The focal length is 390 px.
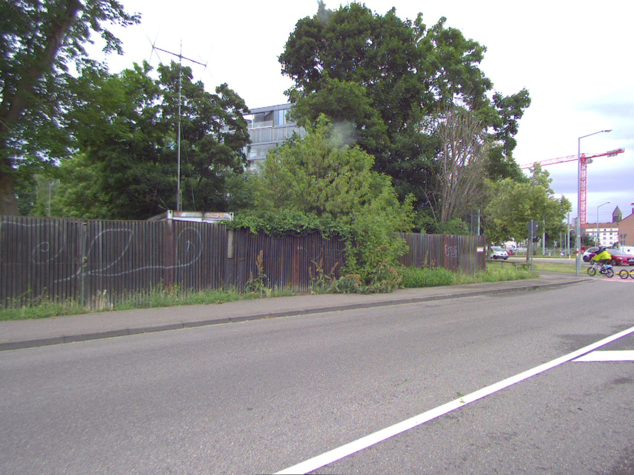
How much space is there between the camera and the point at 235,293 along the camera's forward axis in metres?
10.6

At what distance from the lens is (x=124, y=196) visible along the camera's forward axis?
995 inches

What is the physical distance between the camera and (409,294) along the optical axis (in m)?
11.8

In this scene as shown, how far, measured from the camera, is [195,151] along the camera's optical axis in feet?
85.9

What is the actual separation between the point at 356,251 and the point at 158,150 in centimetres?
2041

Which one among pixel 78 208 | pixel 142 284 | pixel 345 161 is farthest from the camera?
pixel 78 208

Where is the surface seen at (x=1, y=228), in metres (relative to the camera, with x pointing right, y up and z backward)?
(-6.36, 0.17, -7.59)

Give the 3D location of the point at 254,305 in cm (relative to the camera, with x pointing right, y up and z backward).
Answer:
(-149, -155, -919)

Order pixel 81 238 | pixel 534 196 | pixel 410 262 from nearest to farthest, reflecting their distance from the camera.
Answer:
pixel 81 238
pixel 410 262
pixel 534 196

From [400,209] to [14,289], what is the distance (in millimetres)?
13344

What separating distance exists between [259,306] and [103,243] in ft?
12.7

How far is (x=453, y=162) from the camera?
1925cm

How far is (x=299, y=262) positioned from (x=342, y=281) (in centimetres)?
151

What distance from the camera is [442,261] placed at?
17417 mm

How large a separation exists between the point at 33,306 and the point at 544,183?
38951 mm

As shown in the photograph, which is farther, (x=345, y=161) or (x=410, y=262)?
(x=345, y=161)

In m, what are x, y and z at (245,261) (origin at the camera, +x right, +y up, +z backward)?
(-2.06, -0.66, -11.14)

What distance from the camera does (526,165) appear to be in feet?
120

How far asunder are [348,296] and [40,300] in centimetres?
738

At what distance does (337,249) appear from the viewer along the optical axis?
13.5 m

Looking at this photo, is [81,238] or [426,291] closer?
[81,238]

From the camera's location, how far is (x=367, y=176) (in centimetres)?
1719
